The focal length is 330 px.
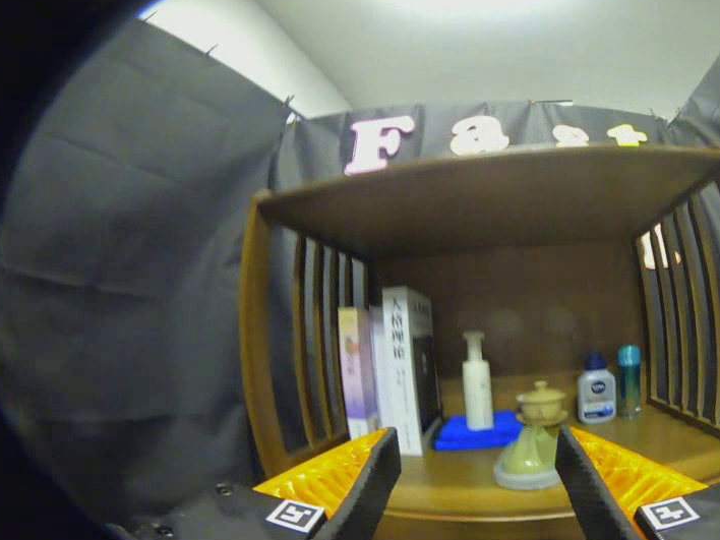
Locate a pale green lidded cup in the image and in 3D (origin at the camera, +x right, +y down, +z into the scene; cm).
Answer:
[542,405], at (25.6, 23.1, 39.7)

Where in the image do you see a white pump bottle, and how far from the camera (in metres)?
[477,381], 0.443 metres

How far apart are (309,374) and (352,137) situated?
118.4cm

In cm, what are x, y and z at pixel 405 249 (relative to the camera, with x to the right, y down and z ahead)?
(8.0, -4.2, 59.3)

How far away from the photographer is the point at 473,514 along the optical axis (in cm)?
20.4

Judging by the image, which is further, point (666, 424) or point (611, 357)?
point (611, 357)

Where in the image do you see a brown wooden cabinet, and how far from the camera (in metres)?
[495,196], 0.358 metres

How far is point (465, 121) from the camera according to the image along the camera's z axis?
1.229m

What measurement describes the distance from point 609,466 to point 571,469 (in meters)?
0.018

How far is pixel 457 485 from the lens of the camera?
0.882 ft

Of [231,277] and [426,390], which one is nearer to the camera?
[426,390]

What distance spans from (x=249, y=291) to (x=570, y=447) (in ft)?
1.103

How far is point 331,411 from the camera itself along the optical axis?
44.6cm

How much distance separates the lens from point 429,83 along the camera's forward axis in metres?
2.151

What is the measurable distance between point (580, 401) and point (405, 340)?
29.4cm

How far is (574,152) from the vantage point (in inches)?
9.66

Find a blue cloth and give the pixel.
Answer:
(466, 438)

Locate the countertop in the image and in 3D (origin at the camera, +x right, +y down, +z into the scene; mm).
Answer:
(454, 479), at (81, 261, 286)

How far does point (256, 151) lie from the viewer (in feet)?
3.953

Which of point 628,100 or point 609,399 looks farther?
point 628,100

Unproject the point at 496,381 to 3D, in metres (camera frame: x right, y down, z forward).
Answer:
(0.232, 0.229, 0.521)

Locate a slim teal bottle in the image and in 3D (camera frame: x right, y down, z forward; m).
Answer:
[628, 381], at (0.391, 0.194, 0.351)

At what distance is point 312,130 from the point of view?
1.347 metres
